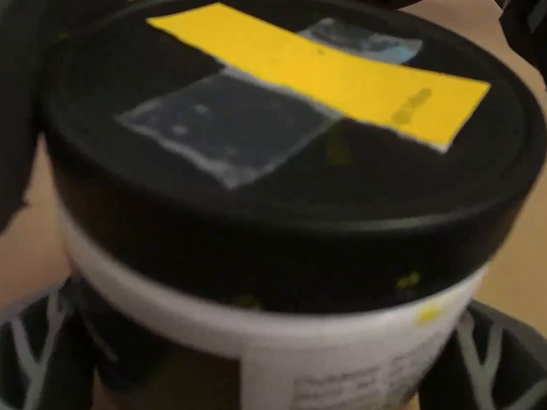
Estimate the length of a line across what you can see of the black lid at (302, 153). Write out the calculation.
Physical span ≈ 6.3 cm
Opposite edges: (42, 113), (529, 188)
Apparent span = √((529 − 42)² + (188 − 113)²) = 493 px
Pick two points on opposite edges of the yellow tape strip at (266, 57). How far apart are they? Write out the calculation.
Physical span ≈ 5.4 cm
Opposite edges: (148, 22), (468, 118)
Apparent span = √((468 − 148)² + (118 − 22)²) = 334 px
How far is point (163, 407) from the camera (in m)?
0.07
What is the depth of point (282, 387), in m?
0.06
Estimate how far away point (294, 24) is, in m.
0.08
